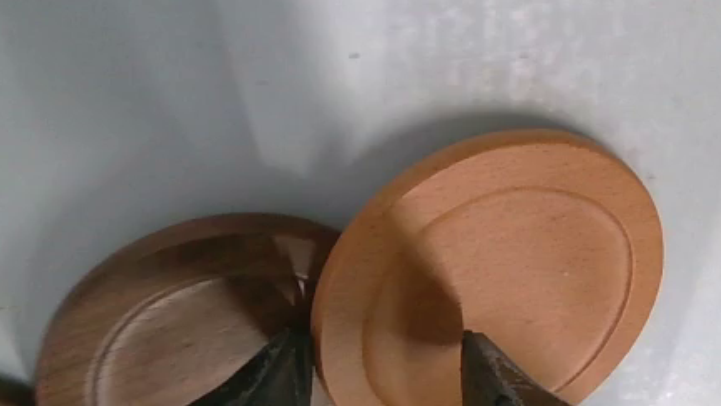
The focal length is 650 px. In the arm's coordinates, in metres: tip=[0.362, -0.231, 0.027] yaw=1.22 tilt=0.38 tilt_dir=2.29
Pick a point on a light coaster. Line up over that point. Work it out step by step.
Light coaster: pixel (516, 268)
Spot straight below the gripper: (377, 340)
Gap right in the picture ≈ 0.034 m
Gap up in the picture ≈ 0.014 m
Picture right, in the arm's axes = (cos(yaw), sin(yaw)) = (cos(1.22), sin(1.22)) = (0.344, 0.939)
Picture up, in the arm's axes = (-sin(yaw), cos(yaw)) = (-0.939, 0.344)
Move = gap right · picture right + gap up · picture up = 0.034 · (0.344, 0.939) + 0.014 · (-0.939, 0.344) = (-0.001, 0.037) m
Goal = tip + move = (0.362, -0.231) + (-0.001, 0.037) = (0.361, -0.194) m
Distance to move = √((-0.001)² + 0.037²) = 0.037 m
Lined up already (within 0.02 m)? 0.037 ≥ 0.02, so no
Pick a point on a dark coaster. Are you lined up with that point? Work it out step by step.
Dark coaster: pixel (167, 350)
Spot straight below the gripper: (377, 340)
Gap right in the picture ≈ -0.048 m
Gap up in the picture ≈ 0.002 m
Picture right, in the arm's axes = (cos(yaw), sin(yaw)) = (cos(1.22), sin(1.22)) = (0.344, 0.939)
Picture up, in the arm's axes = (-sin(yaw), cos(yaw)) = (-0.939, 0.344)
Move = gap right · picture right + gap up · picture up = -0.048 · (0.344, 0.939) + 0.002 · (-0.939, 0.344) = (-0.018, -0.044) m
Goal = tip + move = (0.362, -0.231) + (-0.018, -0.044) = (0.344, -0.275) m
Distance to move = √((-0.018)² + (-0.044)²) = 0.048 m
Lined up (within 0.02 m)? 0.048 ≥ 0.02, so no
